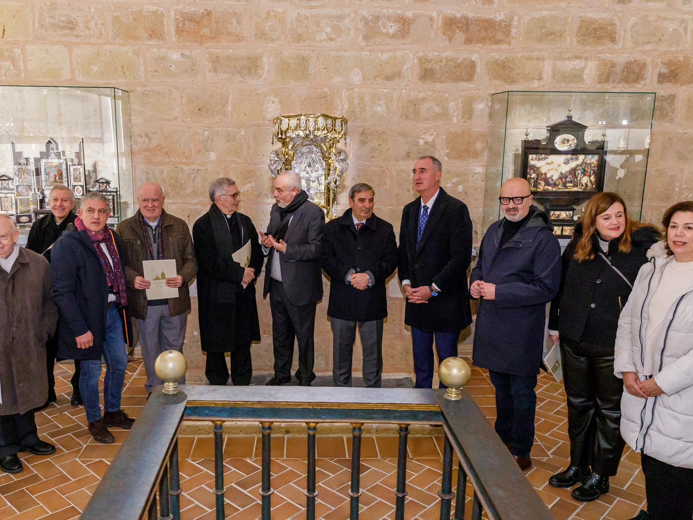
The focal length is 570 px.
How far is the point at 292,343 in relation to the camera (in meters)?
5.18

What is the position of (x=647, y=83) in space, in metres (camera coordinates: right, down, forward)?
(3.02, -1.77, 5.93)

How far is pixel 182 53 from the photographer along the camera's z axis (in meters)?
5.49

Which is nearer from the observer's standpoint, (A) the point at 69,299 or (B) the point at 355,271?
(A) the point at 69,299

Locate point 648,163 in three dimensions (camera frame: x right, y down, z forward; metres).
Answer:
(3.10, -0.99, 6.06)

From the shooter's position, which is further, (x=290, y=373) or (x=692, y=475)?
(x=290, y=373)

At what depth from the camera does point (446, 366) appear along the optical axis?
1.95 metres

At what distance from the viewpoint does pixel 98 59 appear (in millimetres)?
5433

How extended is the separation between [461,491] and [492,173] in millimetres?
4417

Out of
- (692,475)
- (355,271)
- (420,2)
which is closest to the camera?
(692,475)

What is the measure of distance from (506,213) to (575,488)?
181cm

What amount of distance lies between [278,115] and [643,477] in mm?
4292

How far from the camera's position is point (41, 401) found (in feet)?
12.3

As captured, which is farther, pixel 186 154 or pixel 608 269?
pixel 186 154

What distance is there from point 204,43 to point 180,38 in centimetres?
23

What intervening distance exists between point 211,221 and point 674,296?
3336 millimetres

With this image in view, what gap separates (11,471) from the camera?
12.3ft

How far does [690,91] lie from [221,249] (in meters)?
4.93

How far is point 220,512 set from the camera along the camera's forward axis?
2.13 metres

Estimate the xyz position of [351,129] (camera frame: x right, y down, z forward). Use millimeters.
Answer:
(44, -1305, 5737)

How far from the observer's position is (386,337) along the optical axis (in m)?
6.09

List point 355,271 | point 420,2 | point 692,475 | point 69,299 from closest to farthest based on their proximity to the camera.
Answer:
point 692,475, point 69,299, point 355,271, point 420,2

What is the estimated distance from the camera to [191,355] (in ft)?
19.6
